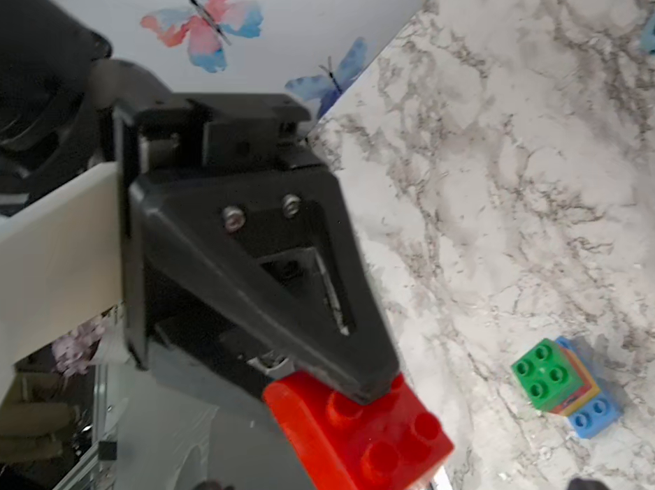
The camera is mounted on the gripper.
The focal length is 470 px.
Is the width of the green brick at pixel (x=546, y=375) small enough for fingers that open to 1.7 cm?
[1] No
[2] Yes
1
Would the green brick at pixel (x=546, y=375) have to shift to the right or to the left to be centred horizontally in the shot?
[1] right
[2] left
2
